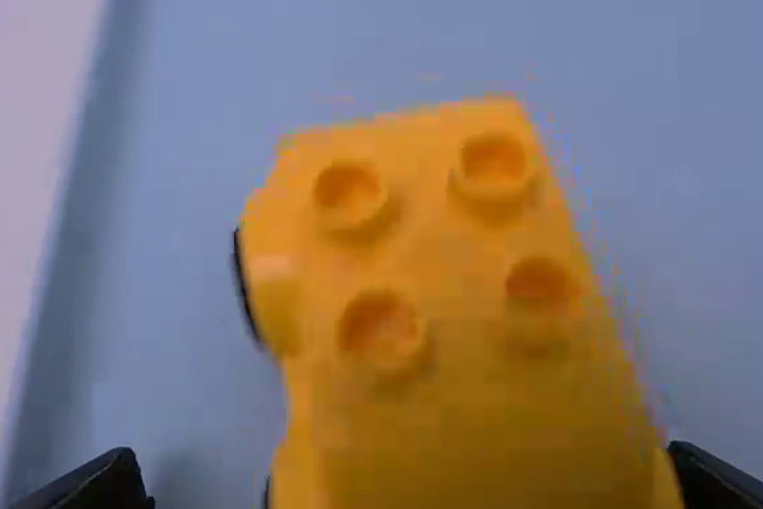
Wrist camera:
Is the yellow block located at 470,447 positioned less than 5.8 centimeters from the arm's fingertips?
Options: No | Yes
Yes
